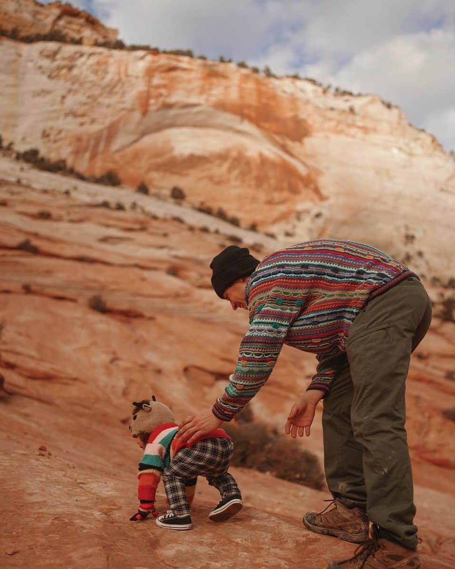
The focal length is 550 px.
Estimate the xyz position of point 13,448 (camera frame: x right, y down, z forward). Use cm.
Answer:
(-141, 108, 360)

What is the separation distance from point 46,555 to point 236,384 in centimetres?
92

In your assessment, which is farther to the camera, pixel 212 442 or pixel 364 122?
pixel 364 122

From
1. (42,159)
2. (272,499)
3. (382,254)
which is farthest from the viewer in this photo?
(42,159)

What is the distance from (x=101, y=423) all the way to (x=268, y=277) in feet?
16.2

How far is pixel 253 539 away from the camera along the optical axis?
93.6 inches

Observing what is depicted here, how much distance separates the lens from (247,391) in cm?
226

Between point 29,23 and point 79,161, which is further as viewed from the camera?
point 29,23

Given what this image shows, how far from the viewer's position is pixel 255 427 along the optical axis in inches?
274

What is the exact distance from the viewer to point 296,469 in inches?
251

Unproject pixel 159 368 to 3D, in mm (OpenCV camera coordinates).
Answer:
(-1126, 1387, 9009)

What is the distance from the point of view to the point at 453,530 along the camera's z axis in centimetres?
484

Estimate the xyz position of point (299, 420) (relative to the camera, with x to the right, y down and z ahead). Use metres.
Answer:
(0.35, 0.66, 2.64)

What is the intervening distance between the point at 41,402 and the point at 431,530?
178 inches

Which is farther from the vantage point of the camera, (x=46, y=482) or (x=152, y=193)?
(x=152, y=193)

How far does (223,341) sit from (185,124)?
21.4m

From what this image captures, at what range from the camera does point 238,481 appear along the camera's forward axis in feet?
17.5

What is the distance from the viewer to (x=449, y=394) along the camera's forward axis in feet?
38.2

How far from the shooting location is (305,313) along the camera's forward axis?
233 centimetres

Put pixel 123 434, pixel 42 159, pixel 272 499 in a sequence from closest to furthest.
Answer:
pixel 272 499, pixel 123 434, pixel 42 159

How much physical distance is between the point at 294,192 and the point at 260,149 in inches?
115

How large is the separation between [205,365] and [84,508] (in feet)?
23.4

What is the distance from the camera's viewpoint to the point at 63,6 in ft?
139
